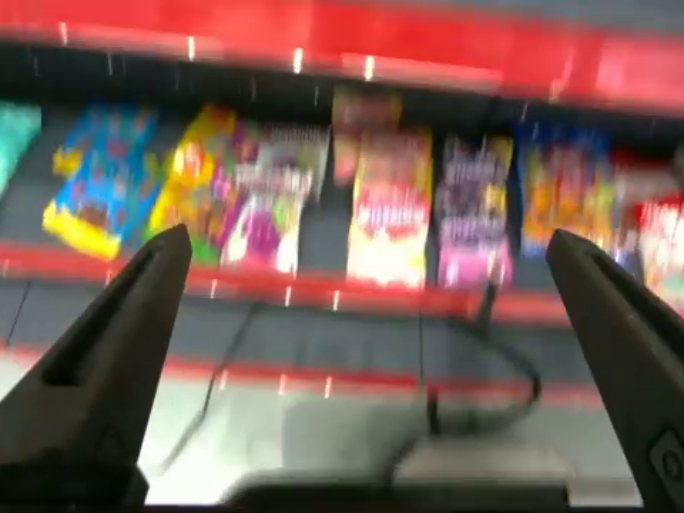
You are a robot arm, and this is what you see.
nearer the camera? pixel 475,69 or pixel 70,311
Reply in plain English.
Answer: Comparing pixel 475,69 with pixel 70,311, the nearer to the camera is pixel 475,69.
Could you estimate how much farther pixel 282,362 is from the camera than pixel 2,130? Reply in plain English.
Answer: Along the optical axis, pixel 282,362 lies beyond pixel 2,130 by 29.4cm.
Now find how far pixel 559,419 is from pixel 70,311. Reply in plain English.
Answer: The segment joining pixel 70,311 and pixel 559,419 has a length of 113.2cm.
